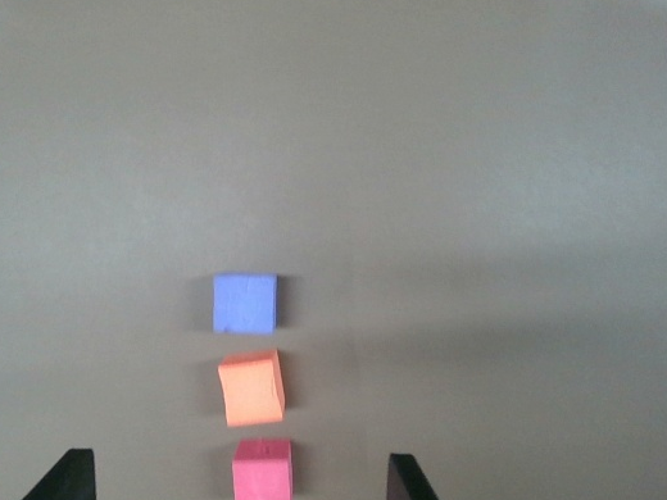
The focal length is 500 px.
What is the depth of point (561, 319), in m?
0.549
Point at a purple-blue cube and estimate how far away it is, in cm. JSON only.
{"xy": [244, 304], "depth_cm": 51.0}
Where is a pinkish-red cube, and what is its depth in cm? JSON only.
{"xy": [262, 475], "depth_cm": 52.5}
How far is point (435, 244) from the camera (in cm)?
55.0
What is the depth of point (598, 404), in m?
0.555
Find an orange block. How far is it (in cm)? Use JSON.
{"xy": [252, 389], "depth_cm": 51.7}
